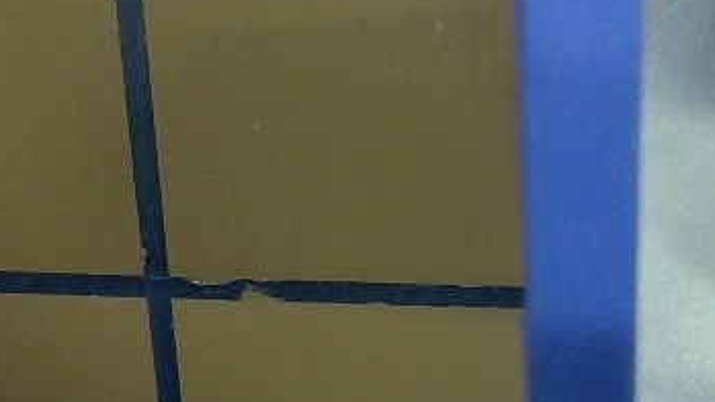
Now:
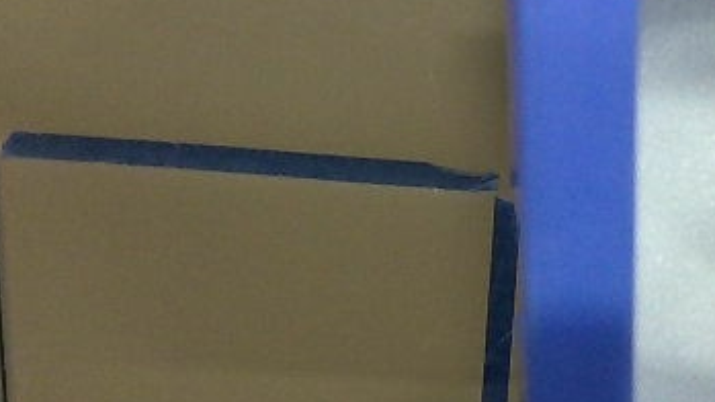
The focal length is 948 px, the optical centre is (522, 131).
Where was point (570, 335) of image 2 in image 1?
moved
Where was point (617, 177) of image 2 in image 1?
moved
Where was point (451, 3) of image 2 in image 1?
out of view
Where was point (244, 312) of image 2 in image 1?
out of view
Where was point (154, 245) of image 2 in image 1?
out of view
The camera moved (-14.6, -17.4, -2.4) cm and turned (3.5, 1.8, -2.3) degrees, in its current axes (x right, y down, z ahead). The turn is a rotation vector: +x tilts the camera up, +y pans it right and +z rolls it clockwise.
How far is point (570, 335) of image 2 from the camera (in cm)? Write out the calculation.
Match in image 1: it moved, so can't triangulate
Depth by eye ~ 9.7 cm
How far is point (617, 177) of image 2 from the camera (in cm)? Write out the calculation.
Match in image 1: it moved, so can't triangulate
Depth by eye ~ 9.2 cm
